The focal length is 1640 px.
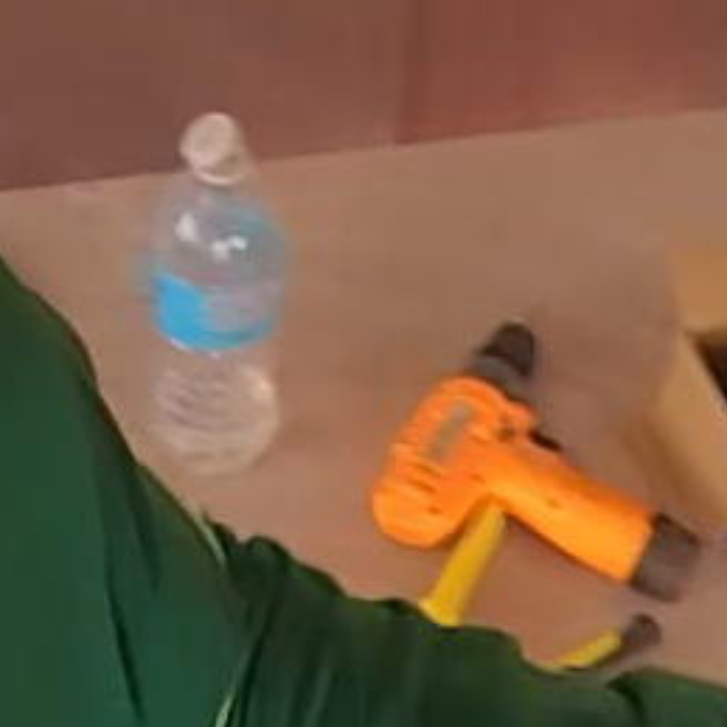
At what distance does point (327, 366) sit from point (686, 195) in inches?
12.95

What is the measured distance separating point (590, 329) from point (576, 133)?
21.9 centimetres

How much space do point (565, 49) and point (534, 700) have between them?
154.3 cm

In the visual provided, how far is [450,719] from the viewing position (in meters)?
0.466

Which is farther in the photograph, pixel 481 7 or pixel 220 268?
pixel 481 7

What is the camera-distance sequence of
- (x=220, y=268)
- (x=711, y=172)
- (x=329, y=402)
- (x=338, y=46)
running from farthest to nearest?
1. (x=338, y=46)
2. (x=711, y=172)
3. (x=329, y=402)
4. (x=220, y=268)

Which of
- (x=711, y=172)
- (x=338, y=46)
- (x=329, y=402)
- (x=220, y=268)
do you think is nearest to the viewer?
(x=220, y=268)

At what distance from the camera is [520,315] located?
1.144 metres

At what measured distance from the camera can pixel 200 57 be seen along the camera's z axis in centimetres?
183.6

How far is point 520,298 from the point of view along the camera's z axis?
1159 millimetres

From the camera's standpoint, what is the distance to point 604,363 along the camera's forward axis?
1.106 m

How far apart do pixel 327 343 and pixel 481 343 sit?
111mm

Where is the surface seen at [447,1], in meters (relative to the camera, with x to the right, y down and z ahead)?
(0.096, -0.413, 1.899)

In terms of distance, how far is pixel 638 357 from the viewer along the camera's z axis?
1095 millimetres

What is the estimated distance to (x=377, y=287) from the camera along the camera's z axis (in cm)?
119.3

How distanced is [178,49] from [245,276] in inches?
37.01

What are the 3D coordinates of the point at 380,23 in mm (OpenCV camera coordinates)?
(19, -382, 1870)

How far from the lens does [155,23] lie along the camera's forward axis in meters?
1.811

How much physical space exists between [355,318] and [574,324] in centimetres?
15.7

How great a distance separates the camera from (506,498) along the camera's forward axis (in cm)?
103.7

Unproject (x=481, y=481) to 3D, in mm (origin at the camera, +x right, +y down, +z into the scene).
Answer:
(75, 75, 1043)

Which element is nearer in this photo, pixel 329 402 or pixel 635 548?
pixel 635 548

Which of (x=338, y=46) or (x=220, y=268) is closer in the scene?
(x=220, y=268)
